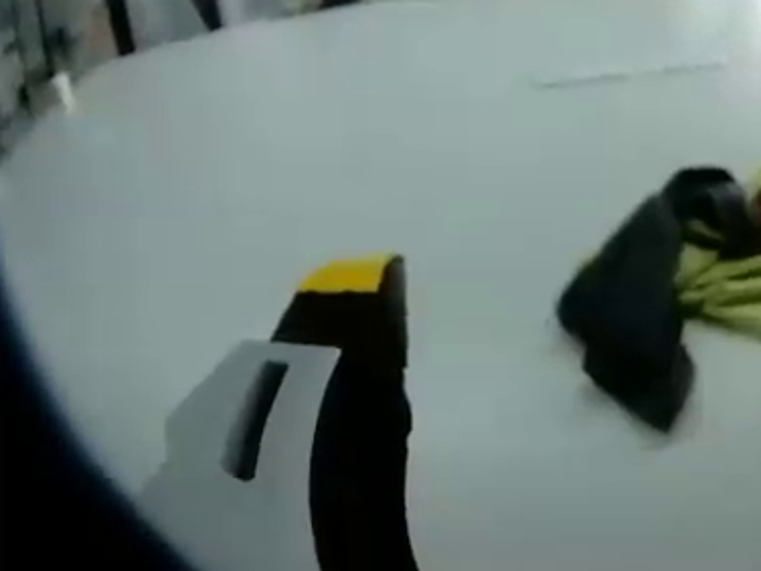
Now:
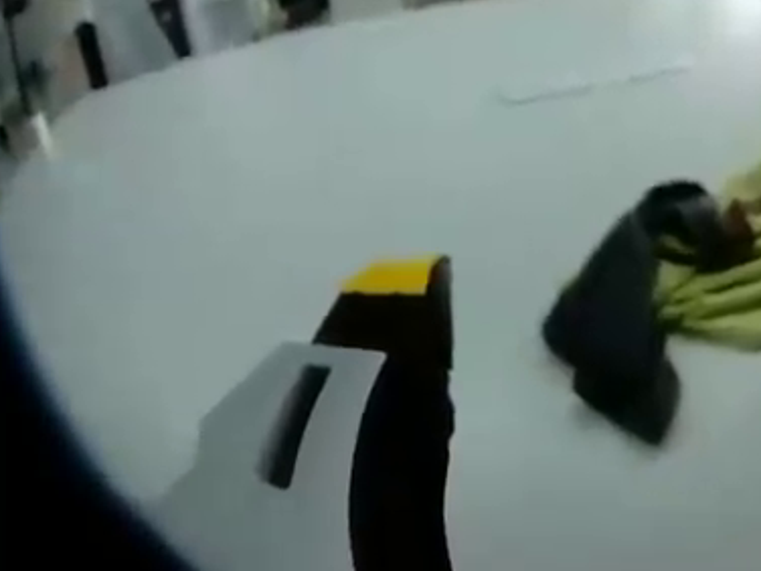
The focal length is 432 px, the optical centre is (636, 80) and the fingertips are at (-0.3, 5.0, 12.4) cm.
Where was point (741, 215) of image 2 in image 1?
out of view
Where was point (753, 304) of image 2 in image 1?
out of view
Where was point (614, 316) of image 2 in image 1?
[637, 295]
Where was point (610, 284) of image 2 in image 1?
[634, 264]
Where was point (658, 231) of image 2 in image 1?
[686, 214]
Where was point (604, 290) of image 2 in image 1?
[628, 268]
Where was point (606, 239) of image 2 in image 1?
[630, 219]
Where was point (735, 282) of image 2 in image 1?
[759, 271]
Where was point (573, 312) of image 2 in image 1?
[595, 288]
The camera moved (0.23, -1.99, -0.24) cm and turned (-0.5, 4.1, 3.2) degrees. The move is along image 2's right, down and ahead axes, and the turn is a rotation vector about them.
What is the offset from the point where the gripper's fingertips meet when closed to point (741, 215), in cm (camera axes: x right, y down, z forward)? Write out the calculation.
In image 1: out of view, so can't triangulate
Estimated depth ≈ 30.9 cm
Right of the camera ≈ 8.0 cm
Down from the camera ≈ 10.2 cm
Offset = (right, down, depth) − fingertips = (8.0, 10.2, 30.9) − (-0.3, 5.0, 12.4) = (8.3, 5.2, 18.5) cm
If I closed now, would that point be between the fingertips? no
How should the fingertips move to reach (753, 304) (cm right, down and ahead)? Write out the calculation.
In image 1: out of view, so can't triangulate
Estimated depth ≈ 27.3 cm
Right of the camera ≈ 8.5 cm
Down from the camera ≈ 16.1 cm
Offset = (right, down, depth) − fingertips = (8.5, 16.1, 27.3) − (-0.3, 5.0, 12.4) = (8.8, 11.1, 14.9) cm
If I closed now, would that point be between the fingertips? no
